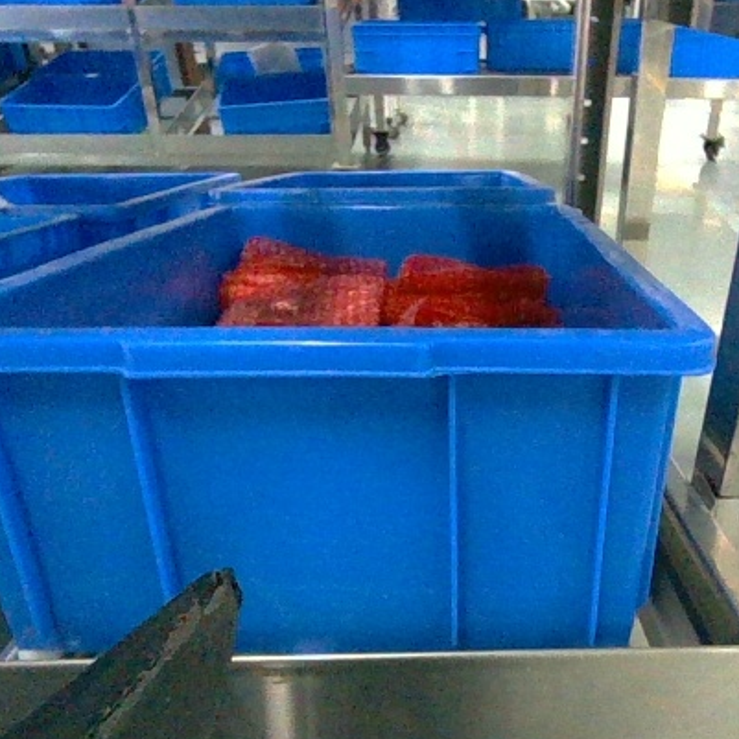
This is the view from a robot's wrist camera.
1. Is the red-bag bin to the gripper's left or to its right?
left
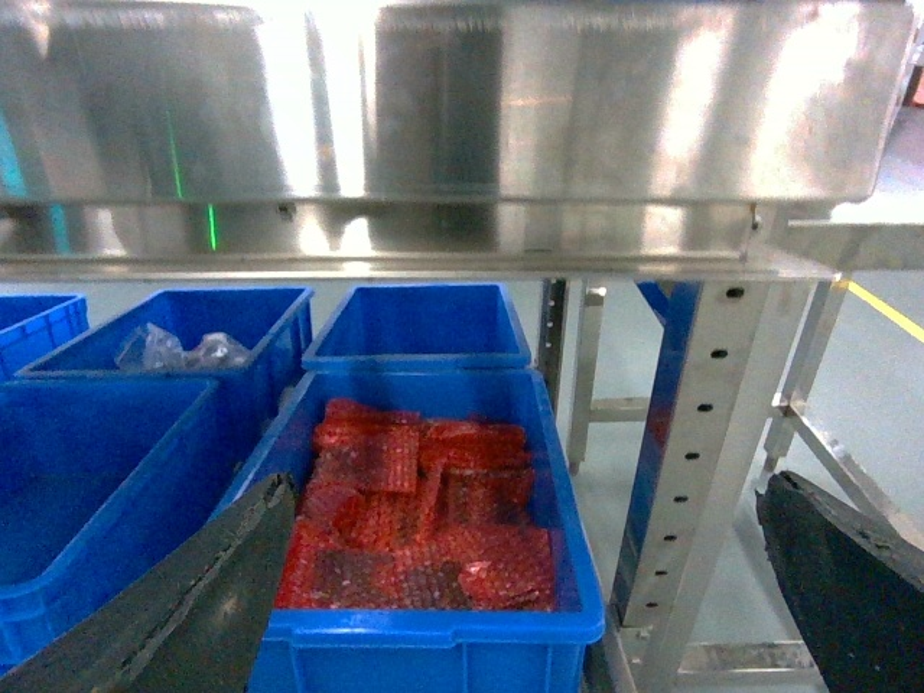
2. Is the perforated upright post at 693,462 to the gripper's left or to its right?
right
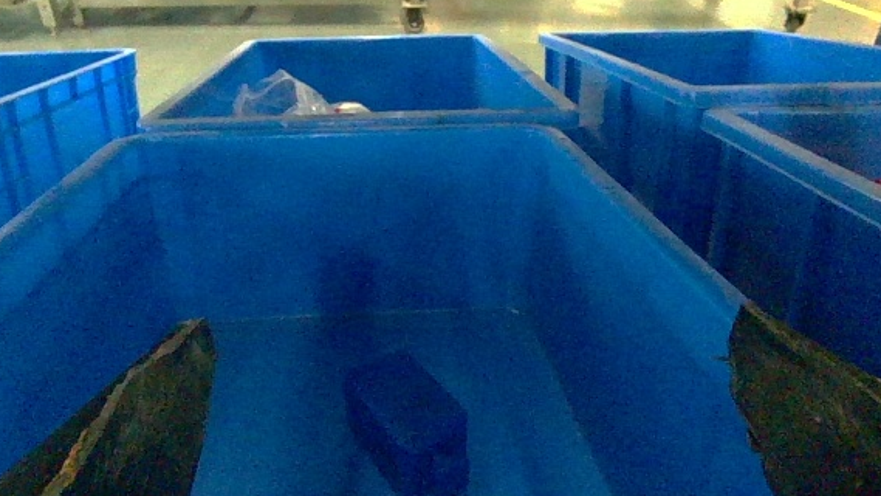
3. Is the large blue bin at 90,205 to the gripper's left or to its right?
left
